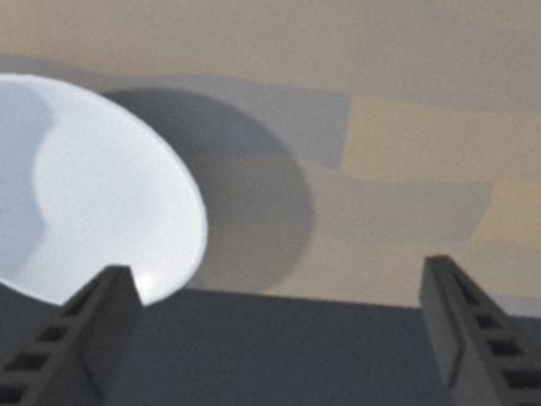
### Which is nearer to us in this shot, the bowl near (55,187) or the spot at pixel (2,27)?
spot at pixel (2,27)

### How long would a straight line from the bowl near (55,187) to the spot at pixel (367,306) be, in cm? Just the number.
104.2

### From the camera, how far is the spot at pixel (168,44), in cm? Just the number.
22.7

